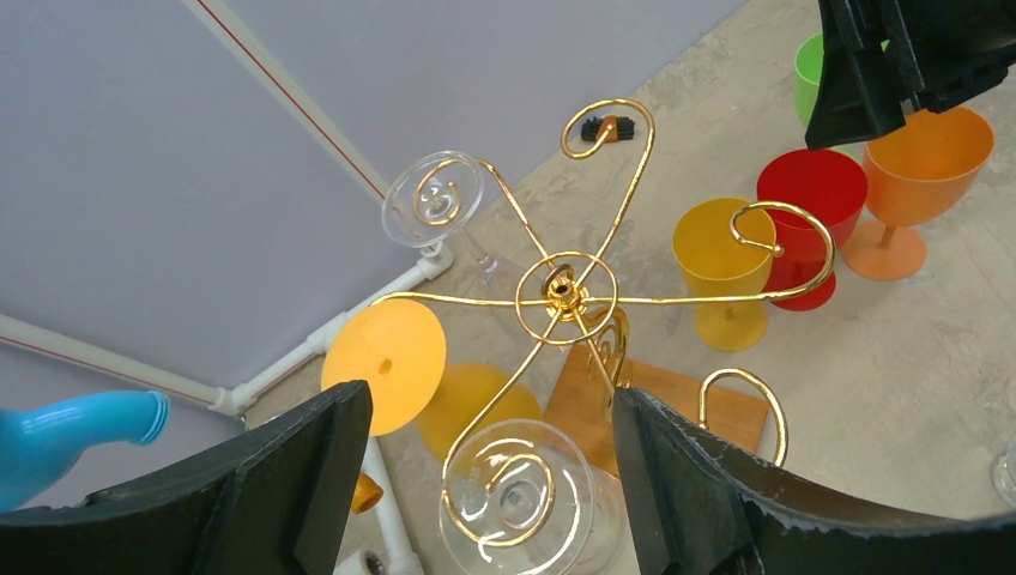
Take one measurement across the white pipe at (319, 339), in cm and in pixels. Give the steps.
Physical size ≈ 39.1 cm
Edge pixels: (224, 406), (449, 249)
Size in the image = √((449 − 224)² + (406 − 249)²) = 274 px
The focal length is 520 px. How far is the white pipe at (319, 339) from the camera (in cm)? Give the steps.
Depth = focal length × physical size / size in the image = 520 × 39.1 / 274 = 74.2 cm
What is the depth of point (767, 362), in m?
0.530
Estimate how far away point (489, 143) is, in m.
0.707
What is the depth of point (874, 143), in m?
0.434
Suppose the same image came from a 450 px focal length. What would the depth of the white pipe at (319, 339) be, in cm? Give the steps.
Depth = focal length × physical size / size in the image = 450 × 39.1 / 274 = 64.2 cm
